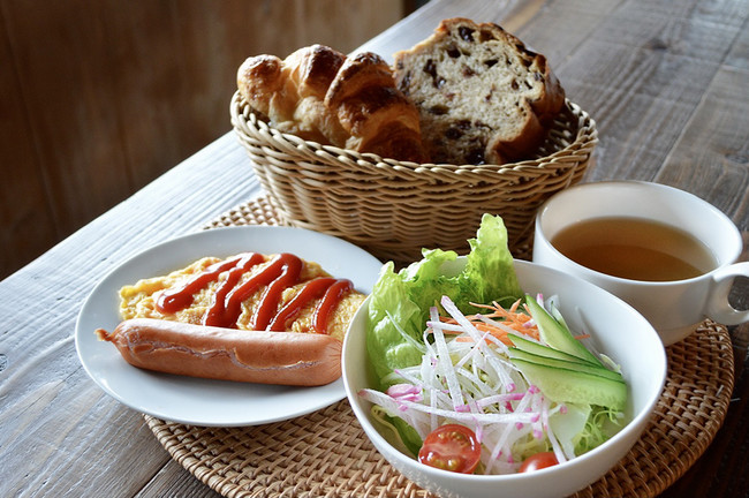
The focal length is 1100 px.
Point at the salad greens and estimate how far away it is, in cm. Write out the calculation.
Pixel: (482, 362)
Opposite edges: (373, 291), (608, 436)
Size in pixels = √((608 - 373)² + (436 - 291)²) = 276 px
Actual size ≈ 14.0 cm
Depth = focal length · actual size / size in pixels = 1100 · 14.0 / 276 = 55.8 cm
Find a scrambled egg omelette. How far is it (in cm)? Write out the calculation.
Pixel: (249, 306)
Opposite edges: (120, 292), (362, 301)
Size in pixels = √((362 - 120)² + (301 - 292)²) = 242 px
Actual size ≈ 14.2 cm
Depth = focal length · actual size / size in pixels = 1100 · 14.2 / 242 = 64.5 cm
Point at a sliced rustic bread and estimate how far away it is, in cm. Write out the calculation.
Pixel: (478, 93)
Opposite edges: (399, 52), (545, 129)
Size in pixels = √((545 - 399)² + (129 - 52)²) = 165 px
Actual size ≈ 11.3 cm
Depth = focal length · actual size / size in pixels = 1100 · 11.3 / 165 = 75.3 cm
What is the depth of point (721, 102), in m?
0.888
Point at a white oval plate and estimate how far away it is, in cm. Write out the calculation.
Pixel: (197, 390)
Opposite edges: (93, 380), (379, 263)
Size in pixels = √((379 - 93)² + (380 - 263)²) = 309 px
Actual size ≈ 16.9 cm
Depth = focal length · actual size / size in pixels = 1100 · 16.9 / 309 = 60.2 cm
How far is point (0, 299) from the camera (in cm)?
67.5
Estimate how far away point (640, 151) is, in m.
0.815
